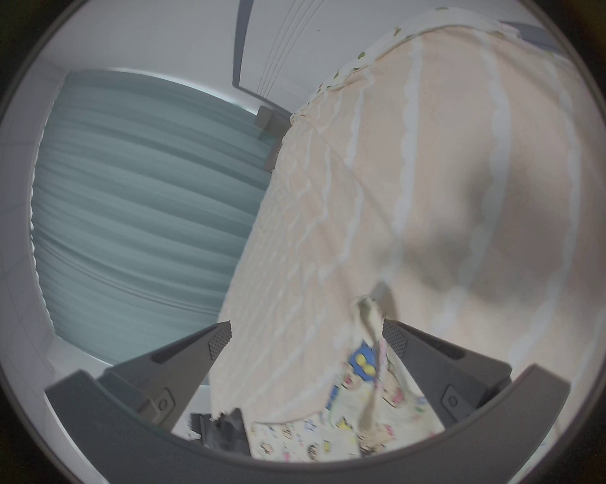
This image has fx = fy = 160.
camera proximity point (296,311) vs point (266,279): Point (296,311)
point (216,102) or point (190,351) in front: Point (190,351)
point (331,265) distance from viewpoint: 24.0 cm
